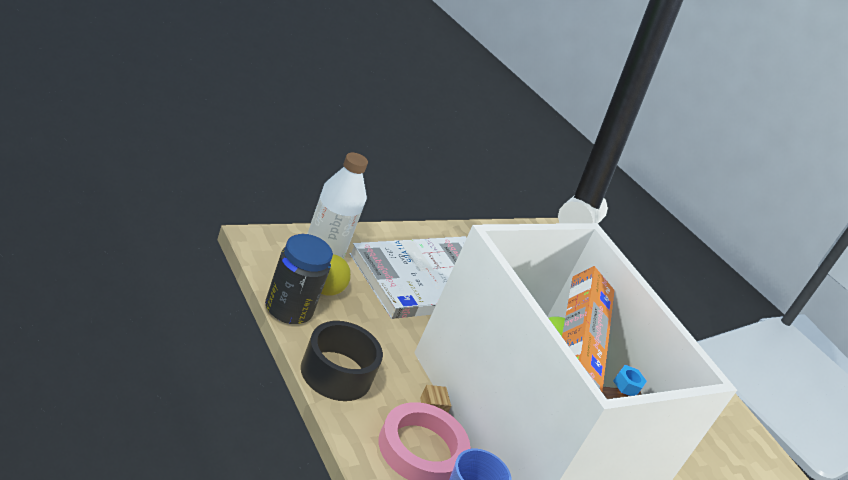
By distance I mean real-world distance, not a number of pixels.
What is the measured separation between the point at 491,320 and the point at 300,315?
25.9cm

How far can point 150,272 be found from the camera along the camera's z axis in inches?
106.78

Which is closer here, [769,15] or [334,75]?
[769,15]

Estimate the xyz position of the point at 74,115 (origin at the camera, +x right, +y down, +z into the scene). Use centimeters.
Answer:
(-108.3, -38.6, 315.9)

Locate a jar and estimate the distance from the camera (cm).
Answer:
[299, 279], 127.2 cm

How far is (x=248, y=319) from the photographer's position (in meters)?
2.697

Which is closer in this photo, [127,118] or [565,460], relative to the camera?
[565,460]

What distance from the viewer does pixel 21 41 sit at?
3.390 m

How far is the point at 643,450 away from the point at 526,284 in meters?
0.289

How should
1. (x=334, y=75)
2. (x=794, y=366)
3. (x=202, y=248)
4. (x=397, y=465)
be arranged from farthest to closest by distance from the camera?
(x=334, y=75)
(x=202, y=248)
(x=794, y=366)
(x=397, y=465)

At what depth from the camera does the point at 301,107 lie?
3.671 metres

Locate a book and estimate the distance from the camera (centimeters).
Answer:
(408, 272), 146.4 centimeters

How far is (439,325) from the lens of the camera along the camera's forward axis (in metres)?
1.307

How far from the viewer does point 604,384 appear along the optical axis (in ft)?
4.340

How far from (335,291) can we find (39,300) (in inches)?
55.08

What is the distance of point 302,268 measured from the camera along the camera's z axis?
1266mm

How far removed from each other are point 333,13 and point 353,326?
3313 mm

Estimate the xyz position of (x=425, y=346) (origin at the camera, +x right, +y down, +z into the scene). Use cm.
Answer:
(0.2, 14.0, 133.6)

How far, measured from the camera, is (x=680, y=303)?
3490 mm
